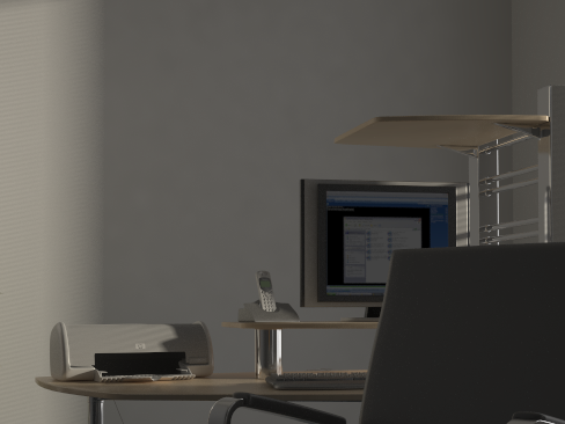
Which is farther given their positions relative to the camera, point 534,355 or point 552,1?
point 552,1

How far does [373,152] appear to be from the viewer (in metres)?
4.78

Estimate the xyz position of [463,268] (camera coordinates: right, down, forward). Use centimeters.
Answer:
(34, 10, 191)

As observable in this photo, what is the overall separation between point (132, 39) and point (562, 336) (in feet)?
10.4

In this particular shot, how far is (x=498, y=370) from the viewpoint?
177 centimetres

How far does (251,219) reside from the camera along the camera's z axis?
4603 mm

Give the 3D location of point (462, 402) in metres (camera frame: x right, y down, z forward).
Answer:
(0.32, 0.34, 1.79)

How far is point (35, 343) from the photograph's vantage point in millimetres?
4316

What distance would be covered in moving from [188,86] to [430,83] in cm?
115

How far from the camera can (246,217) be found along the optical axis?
181 inches

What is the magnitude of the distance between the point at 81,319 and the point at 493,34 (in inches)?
93.2

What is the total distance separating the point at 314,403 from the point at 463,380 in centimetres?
286

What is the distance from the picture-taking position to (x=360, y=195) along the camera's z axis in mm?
3030

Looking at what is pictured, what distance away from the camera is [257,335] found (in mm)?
2869

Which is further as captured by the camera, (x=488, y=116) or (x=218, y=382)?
(x=488, y=116)

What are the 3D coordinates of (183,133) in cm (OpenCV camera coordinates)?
(-43, -34, 456)

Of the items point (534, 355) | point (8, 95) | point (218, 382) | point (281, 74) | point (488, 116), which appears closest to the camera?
point (534, 355)

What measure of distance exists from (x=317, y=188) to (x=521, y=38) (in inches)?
90.3

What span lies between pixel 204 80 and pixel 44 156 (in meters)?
0.77

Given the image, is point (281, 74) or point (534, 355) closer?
point (534, 355)

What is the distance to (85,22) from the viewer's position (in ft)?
14.7

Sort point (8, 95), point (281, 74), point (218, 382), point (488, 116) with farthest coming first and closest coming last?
point (281, 74) → point (8, 95) → point (488, 116) → point (218, 382)

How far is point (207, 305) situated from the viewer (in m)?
4.52
